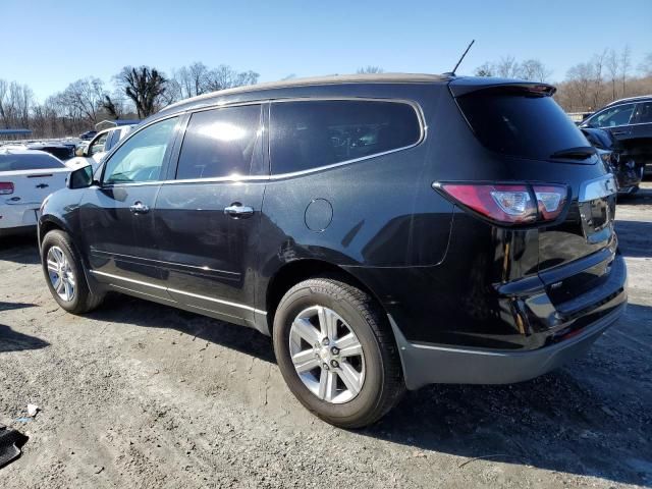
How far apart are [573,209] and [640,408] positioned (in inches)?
53.4

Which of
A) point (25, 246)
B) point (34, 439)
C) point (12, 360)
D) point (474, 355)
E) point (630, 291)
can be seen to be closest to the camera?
point (474, 355)

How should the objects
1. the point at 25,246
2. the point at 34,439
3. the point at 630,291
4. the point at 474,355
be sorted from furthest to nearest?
1. the point at 25,246
2. the point at 630,291
3. the point at 34,439
4. the point at 474,355

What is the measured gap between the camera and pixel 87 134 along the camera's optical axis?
4488 cm

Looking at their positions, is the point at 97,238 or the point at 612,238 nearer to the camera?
the point at 612,238

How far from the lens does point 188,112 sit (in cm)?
367

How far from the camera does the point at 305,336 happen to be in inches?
112

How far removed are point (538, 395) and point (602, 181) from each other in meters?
1.31

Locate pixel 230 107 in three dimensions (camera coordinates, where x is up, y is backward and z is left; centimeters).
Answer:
(91, -338, 63)

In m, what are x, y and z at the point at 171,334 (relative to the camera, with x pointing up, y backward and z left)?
(-0.76, -4.28, 1.30)

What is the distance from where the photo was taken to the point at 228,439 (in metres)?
2.78

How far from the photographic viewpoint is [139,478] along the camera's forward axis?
2484 mm

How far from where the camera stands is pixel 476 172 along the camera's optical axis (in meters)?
2.25

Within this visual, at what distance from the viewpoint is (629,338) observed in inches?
149

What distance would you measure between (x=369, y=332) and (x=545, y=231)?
945mm

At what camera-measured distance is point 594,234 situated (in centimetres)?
259

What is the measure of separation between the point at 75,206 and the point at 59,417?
207 cm

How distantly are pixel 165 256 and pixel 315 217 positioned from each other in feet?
4.80

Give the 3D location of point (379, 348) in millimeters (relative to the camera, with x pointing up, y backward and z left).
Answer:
(-516, -2508, -264)

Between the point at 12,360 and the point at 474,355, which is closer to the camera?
the point at 474,355

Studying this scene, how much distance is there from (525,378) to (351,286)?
920 millimetres

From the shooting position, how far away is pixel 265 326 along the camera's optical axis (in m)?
3.13

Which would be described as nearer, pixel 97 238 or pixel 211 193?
pixel 211 193
